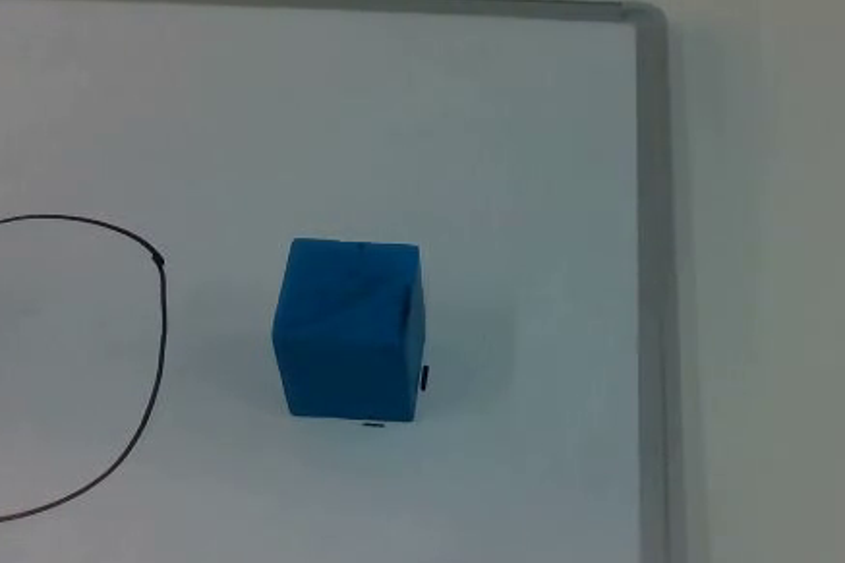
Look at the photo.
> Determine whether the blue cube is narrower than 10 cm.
yes
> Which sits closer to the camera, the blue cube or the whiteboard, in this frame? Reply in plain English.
The nearer one is the blue cube.
